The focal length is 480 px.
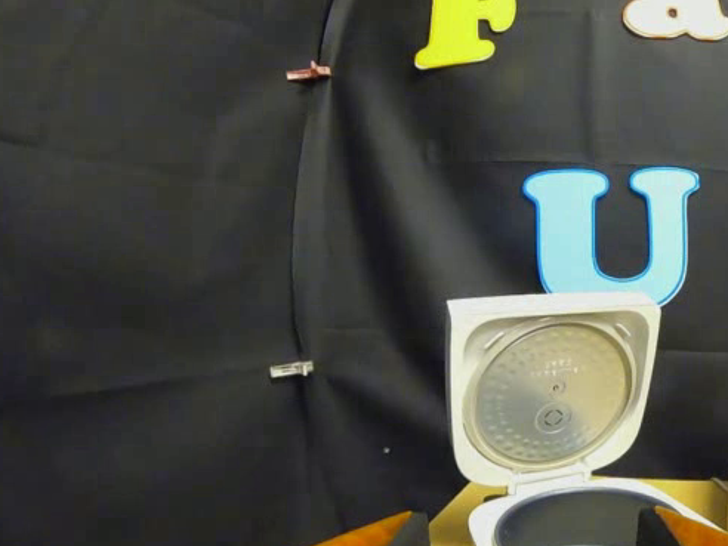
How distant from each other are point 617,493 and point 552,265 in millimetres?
498

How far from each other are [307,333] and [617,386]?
2.316ft

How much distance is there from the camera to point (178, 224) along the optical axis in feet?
2.721

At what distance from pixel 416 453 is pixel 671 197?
0.798m

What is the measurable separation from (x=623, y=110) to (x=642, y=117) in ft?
0.134

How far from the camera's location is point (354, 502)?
39.42 inches

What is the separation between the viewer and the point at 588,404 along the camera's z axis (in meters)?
0.465

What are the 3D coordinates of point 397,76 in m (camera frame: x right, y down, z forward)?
(0.045, -0.506, 1.003)

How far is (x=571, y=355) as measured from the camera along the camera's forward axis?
44.8 centimetres

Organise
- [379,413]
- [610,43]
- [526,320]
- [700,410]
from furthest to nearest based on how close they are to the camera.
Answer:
[379,413] > [610,43] > [700,410] > [526,320]

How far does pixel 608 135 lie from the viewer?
0.765m

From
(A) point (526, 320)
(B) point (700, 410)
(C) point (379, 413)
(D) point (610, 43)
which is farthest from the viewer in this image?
(C) point (379, 413)

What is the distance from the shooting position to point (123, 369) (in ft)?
2.357

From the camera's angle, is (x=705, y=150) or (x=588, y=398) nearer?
(x=588, y=398)

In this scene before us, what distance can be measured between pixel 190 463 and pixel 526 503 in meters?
0.622

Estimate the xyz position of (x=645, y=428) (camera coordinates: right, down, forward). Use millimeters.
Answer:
(491, 325, 698)

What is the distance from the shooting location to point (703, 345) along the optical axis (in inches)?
25.94

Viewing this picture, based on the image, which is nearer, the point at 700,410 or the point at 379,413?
the point at 700,410

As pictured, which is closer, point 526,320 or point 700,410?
point 526,320

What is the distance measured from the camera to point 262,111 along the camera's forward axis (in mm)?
981

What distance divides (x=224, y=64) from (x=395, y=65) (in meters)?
0.391

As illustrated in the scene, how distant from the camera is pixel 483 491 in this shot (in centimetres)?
76.5

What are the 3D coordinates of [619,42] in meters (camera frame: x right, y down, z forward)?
(0.468, -0.553, 0.757)
